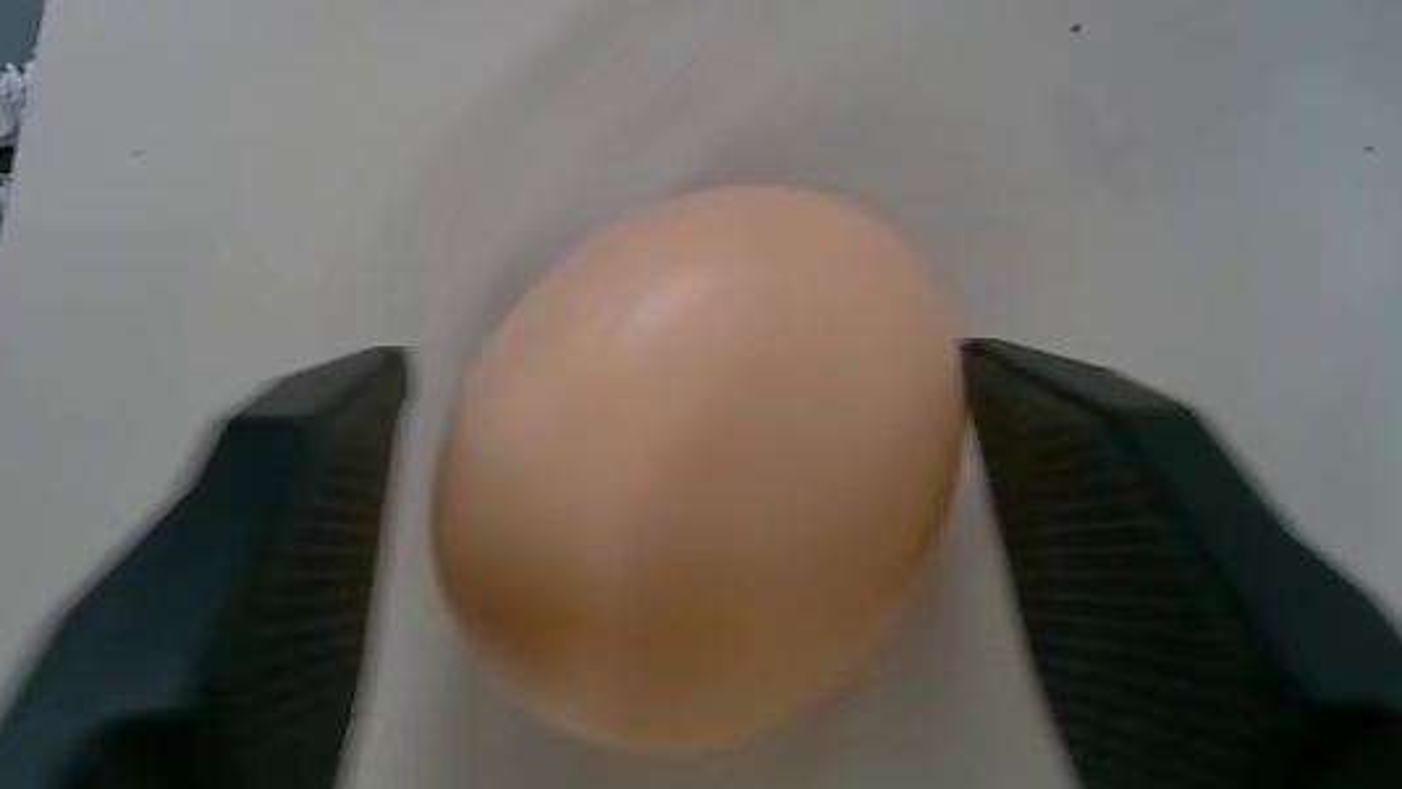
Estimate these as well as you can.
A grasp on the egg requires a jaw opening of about 4.1 centimetres.
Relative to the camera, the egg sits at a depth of 7.6 centimetres.
